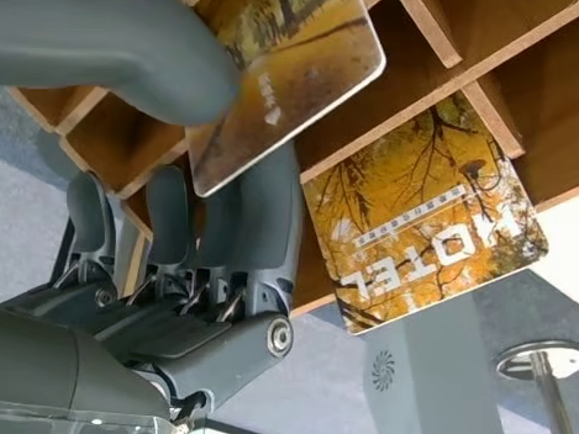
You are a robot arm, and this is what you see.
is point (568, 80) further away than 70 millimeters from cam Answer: Yes
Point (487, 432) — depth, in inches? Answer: Maybe 40.7 inches.
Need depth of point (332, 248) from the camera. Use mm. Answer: Approximately 153 millimeters.
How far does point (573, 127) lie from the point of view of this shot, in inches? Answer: I'd estimate 5.5 inches.
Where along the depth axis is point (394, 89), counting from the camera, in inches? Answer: Approximately 5.4 inches.
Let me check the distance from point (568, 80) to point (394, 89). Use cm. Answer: That's roughly 4.6 centimeters.
